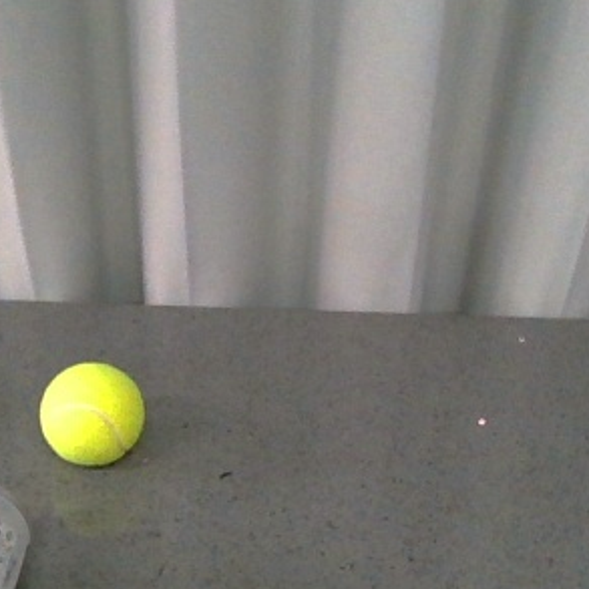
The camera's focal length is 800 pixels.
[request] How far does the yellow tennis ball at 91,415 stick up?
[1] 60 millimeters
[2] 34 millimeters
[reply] [1] 60 millimeters
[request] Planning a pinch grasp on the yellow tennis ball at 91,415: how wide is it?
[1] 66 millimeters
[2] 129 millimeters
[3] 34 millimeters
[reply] [1] 66 millimeters
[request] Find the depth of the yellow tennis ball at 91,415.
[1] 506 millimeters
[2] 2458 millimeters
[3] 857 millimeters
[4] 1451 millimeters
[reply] [1] 506 millimeters
